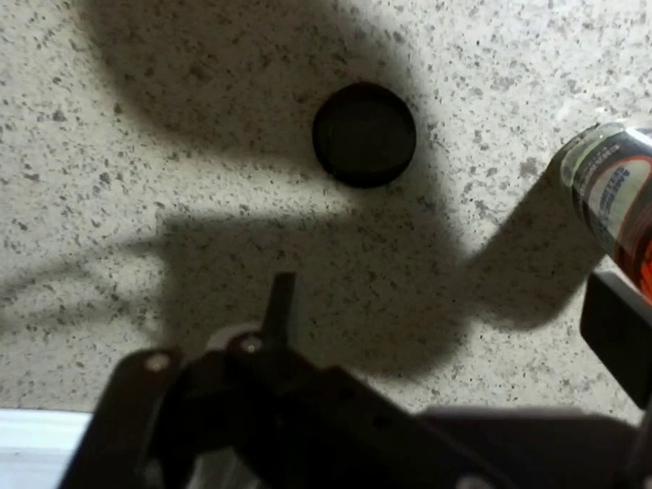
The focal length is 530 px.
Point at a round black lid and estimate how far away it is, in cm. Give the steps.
Position in the image: (362, 120)
Endpoints: (323, 103), (406, 167)
Apparent span = sqrt((406 - 323)**2 + (167 - 103)**2) = 105 px
Physical span ~ 7.9 cm
Depth = focal length * physical span / apparent span = 530 * 7.9 / 105 = 39.9 cm
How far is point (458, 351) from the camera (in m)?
0.46
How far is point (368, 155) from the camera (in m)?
0.41
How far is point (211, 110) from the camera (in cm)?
41.1
